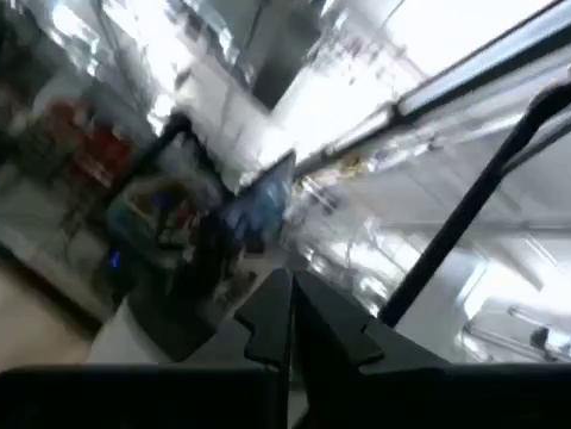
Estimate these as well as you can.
what depth is the surface at (501, 100) at
Report lengths in m. Roughly is fine. Number only.
=> 2.1
Who is nearer to the camera, the surface at (484, 339) or the surface at (421, 70)?
=> surface at (421, 70)
What distance is the surface at (384, 184) from the camera at? Report lengths in m. Roughly is fine. Number only.
=> 3.3
depth of the surface at (365, 148)
Report lengths in m. Roughly is fine. Number only.
=> 3.1
how far is the surface at (409, 229) from the surface at (421, 70) in real life
Report lengths in m. Roughly is fine. Number only.
=> 1.4
how far away is the surface at (409, 229) from the camera in this shot
Report lengths in m. Roughly is fine. Number only.
=> 3.4
